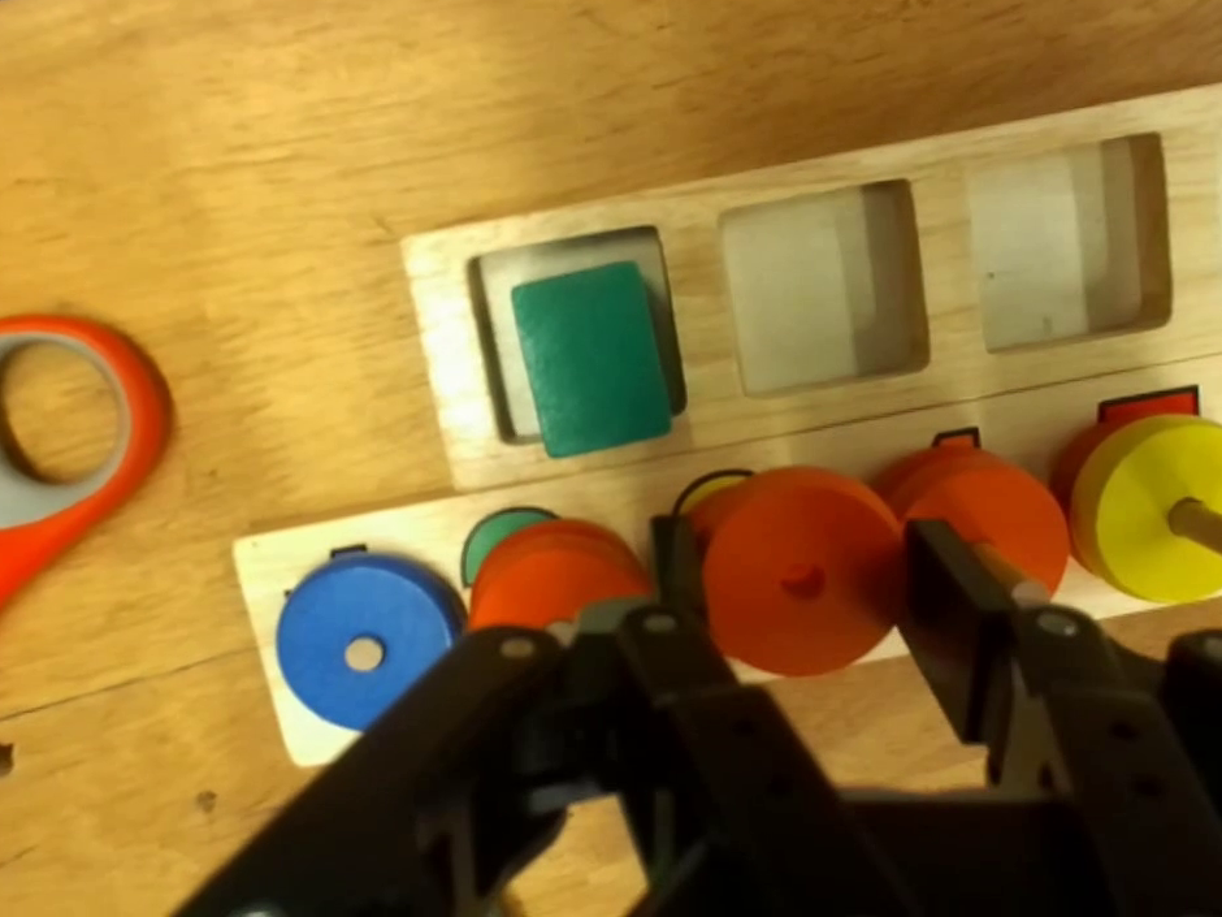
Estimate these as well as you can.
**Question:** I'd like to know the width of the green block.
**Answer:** ~0.024 meters

